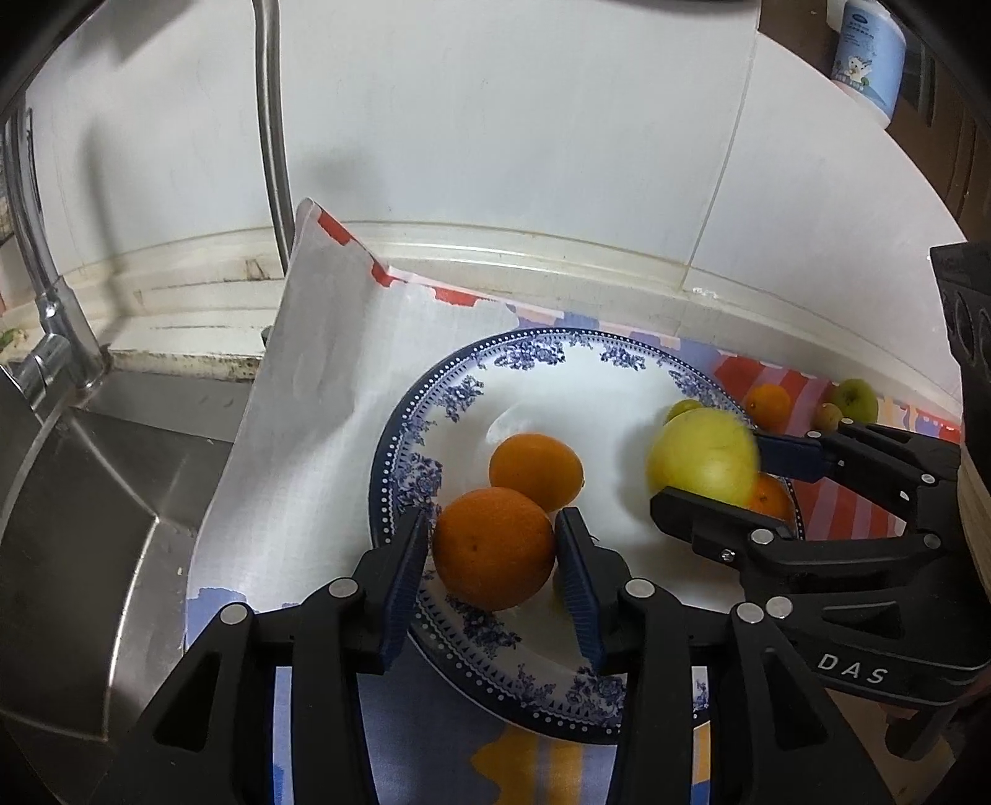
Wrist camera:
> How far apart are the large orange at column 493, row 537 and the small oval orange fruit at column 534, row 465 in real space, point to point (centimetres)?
4.6 centimetres
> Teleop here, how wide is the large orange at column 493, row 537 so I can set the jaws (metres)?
0.036 metres
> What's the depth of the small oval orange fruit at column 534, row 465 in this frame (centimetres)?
14.2 centimetres
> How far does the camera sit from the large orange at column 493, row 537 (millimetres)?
102 millimetres
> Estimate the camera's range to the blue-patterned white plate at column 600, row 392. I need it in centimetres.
20.9 centimetres
